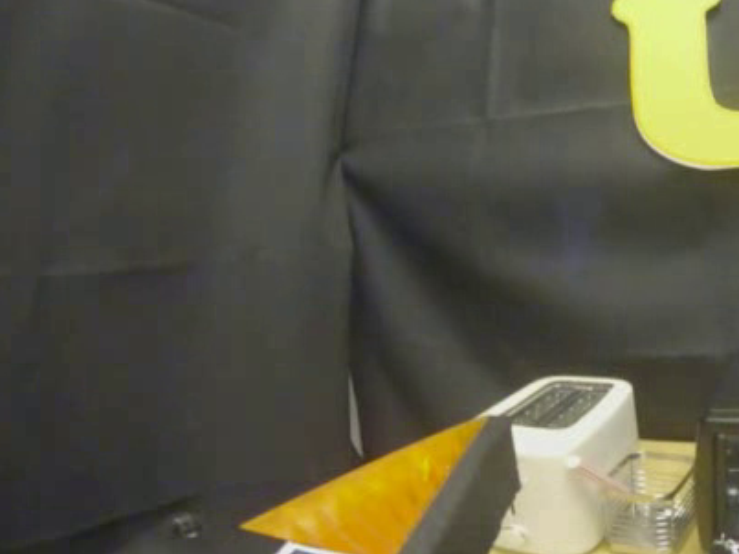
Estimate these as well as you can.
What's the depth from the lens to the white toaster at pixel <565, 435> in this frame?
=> About 522mm
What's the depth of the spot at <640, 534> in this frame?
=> About 517mm
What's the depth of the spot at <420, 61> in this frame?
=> About 979mm
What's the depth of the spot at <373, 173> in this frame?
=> About 1033mm
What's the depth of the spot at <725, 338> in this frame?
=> About 688mm
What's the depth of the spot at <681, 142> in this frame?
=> About 690mm
